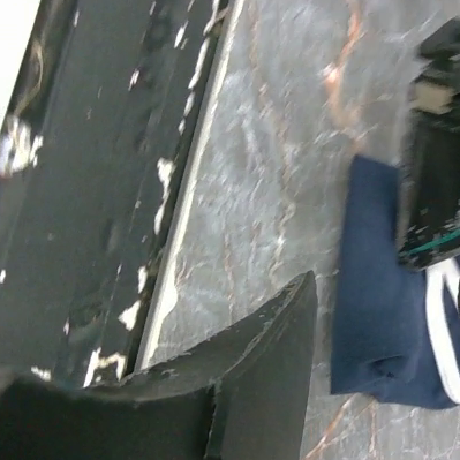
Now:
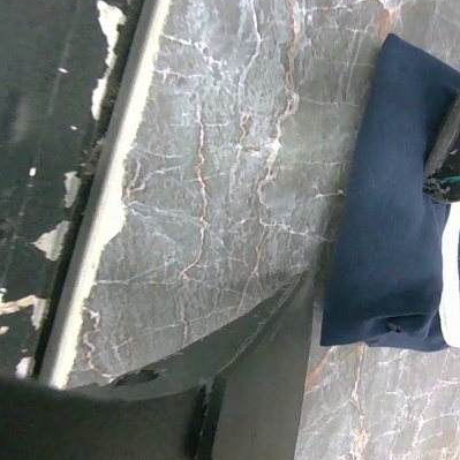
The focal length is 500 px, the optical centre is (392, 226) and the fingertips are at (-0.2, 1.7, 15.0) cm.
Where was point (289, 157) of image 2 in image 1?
[292, 248]
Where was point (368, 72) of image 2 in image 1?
[345, 182]
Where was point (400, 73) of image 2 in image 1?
[366, 180]
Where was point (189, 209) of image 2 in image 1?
[221, 290]
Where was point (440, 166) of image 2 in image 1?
[405, 241]
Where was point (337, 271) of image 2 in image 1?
[337, 329]
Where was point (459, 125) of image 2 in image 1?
[407, 206]
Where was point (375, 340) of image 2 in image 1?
[379, 392]
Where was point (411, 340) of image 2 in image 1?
[414, 393]
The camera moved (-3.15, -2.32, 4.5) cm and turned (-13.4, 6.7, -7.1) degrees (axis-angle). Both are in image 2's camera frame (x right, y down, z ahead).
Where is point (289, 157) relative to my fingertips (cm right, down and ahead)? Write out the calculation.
Same point in image 1: (292, 248)
Lens distortion: small
With the camera's turn undone = (292, 248) rotated by (13.4, -6.7, 7.1) degrees = (232, 112)
Parallax in x = 232 - 289 = -57 px
Pixels from centre = 232 - 392 = -160 px
Depth = (focal length * move right - pixels from centre * move ahead) / parallax = (500 * (-3.15) - (-160) * 4.5) / (-57) = (-1575 - (-720)) / (-57) = -855 / (-57) = 15.0 cm
Right of the camera = (x - centre x) * depth / focal length = (289 - 392) * 15.0 / 500 = -3.1 cm
Down from the camera = (y - centre y) * depth / focal length = (157 - 226) * 15.0 / 500 = -2.1 cm
From the fingertips = (right, down, depth) - fingertips = (-3.1, -2.1, 15.0) - (-0.2, 1.7, 15.0) = (-2.9, -3.8, 0.0) cm
Between the fingers? no
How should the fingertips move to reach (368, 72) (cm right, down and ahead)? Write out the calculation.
Same point in image 1: (345, 182)
Lens distortion: small
With the camera's turn undone = (345, 182) rotated by (13.4, -6.7, 7.1) degrees = (295, 48)
Parallax in x = 295 - 368 = -73 px
Pixels from centre = 295 - 392 = -97 px
Depth = (focal length * move right - pixels from centre * move ahead) / parallax = (500 * (-3.15) - (-97) * 4.5) / (-73) = (-1575 - (-436.5)) / (-73) = -1138.5 / (-73) = 15.6 cm
Right of the camera = (x - centre x) * depth / focal length = (368 - 392) * 15.6 / 500 = -0.7 cm
Down from the camera = (y - centre y) * depth / focal length = (72 - 226) * 15.6 / 500 = -4.8 cm
From the fingertips = (right, down, depth) - fingertips = (-0.7, -4.8, 15.6) - (-0.2, 1.7, 15.0) = (-0.5, -6.5, 0.6) cm
Between the fingers? no
